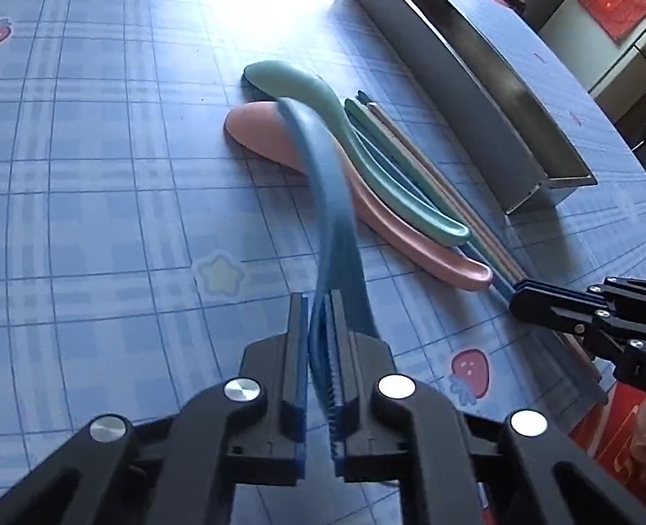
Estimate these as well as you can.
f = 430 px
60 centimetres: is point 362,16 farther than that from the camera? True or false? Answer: false
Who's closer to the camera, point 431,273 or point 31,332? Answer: point 31,332
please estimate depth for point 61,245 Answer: around 12.7 centimetres
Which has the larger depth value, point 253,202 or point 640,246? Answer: point 640,246
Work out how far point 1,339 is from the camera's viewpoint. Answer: around 10.4 centimetres
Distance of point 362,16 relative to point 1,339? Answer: around 35.2 centimetres
